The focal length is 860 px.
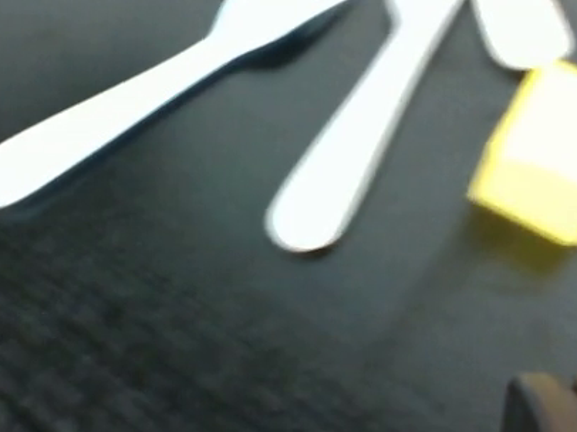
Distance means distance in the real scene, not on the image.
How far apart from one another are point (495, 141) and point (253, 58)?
0.285 feet

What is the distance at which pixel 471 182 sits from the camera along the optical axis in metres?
0.28

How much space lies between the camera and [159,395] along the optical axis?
25.3 cm

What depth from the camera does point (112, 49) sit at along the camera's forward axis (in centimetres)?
30.4

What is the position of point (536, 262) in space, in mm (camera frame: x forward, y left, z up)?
(274, -76, -14)

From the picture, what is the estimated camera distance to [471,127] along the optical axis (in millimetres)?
294

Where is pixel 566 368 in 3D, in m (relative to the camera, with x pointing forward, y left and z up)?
(0.261, -0.081, -0.045)

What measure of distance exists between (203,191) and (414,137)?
73 millimetres

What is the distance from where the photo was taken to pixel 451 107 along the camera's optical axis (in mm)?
297

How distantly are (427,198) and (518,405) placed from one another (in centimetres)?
17.3

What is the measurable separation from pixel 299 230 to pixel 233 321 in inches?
1.43

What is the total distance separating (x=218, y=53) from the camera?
30.0 centimetres

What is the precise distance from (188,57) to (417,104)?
0.265 feet

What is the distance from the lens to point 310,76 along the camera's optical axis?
0.30 m

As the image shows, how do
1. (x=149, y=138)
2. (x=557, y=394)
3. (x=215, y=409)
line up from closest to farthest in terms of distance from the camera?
(x=557, y=394), (x=215, y=409), (x=149, y=138)

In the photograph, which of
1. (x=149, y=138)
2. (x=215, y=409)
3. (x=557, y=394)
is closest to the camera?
(x=557, y=394)

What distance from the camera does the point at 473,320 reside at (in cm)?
26.6

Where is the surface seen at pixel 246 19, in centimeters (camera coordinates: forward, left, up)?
(30.1, 1.5, 6.9)

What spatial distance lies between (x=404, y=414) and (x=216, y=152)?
0.10 meters

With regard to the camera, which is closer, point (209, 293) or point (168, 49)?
point (209, 293)

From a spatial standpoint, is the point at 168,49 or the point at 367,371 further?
the point at 168,49

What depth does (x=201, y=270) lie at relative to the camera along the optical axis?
27.0cm

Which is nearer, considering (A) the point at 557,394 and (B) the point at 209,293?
(A) the point at 557,394
